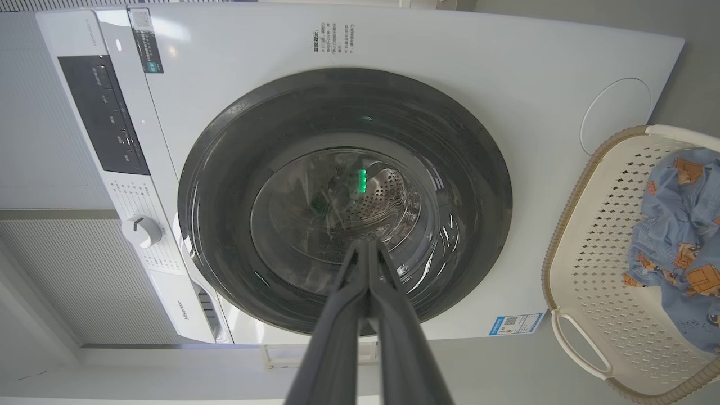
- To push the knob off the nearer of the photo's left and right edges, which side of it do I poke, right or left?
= right
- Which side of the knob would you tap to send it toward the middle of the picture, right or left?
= left
